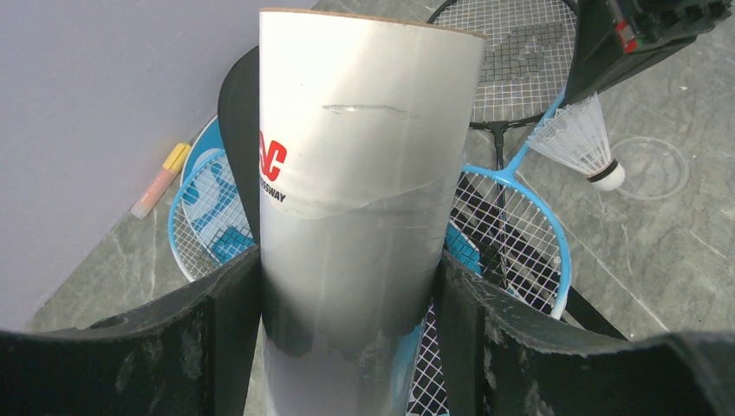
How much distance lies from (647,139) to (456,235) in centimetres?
21.0

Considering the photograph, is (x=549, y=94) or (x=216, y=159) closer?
(x=549, y=94)

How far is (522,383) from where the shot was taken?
2.47 inches

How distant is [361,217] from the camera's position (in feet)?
0.323

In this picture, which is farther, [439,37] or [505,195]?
[505,195]

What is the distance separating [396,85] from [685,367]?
2.80 inches

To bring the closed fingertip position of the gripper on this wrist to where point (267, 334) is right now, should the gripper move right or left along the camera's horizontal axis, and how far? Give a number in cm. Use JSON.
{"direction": "left", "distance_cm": 2.8}

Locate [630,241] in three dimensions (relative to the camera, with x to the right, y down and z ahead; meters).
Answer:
(0.236, 0.028, 0.330)

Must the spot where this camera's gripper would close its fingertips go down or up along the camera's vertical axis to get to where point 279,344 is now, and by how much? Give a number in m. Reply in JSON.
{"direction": "down", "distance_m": 0.027}

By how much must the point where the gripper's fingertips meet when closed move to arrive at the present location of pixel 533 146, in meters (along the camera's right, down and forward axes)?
(0.162, -0.077, 0.198)

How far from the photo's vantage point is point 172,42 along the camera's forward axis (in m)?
0.457

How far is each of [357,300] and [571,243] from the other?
12.00 inches

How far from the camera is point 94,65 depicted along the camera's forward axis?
16.11 inches

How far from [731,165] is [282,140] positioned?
422mm

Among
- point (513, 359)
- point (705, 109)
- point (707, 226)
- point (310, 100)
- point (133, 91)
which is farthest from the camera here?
point (133, 91)

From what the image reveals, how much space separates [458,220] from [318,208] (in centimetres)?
29.3

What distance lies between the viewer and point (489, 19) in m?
0.470

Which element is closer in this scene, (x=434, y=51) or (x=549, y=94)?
(x=434, y=51)

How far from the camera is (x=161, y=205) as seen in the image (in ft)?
1.639

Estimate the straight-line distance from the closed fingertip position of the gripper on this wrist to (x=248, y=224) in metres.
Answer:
0.300

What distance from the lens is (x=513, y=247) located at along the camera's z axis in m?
0.352

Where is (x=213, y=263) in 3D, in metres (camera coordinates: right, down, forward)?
(-0.172, 0.059, 0.420)

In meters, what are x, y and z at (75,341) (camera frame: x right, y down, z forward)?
(-0.039, 0.018, 0.050)

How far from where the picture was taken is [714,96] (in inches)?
14.20

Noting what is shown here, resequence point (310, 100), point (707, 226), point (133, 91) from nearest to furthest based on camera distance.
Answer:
point (310, 100) < point (707, 226) < point (133, 91)

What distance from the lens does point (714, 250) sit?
0.310 meters

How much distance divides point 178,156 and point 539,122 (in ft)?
1.489
